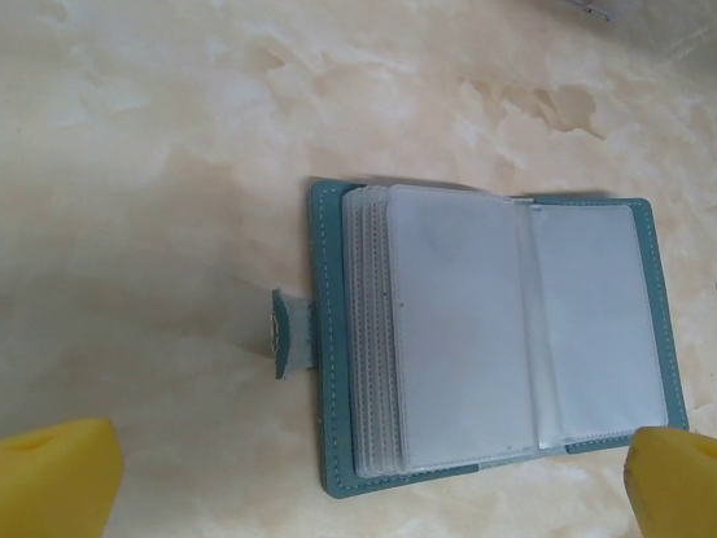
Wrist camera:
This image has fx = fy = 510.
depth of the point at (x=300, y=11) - 0.192 m
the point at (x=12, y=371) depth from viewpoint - 0.135 m
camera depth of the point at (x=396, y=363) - 0.168 m
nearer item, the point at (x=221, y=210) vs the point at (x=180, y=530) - The point at (x=180, y=530)
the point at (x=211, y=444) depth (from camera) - 0.151 m
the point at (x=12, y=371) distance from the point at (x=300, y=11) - 0.154 m
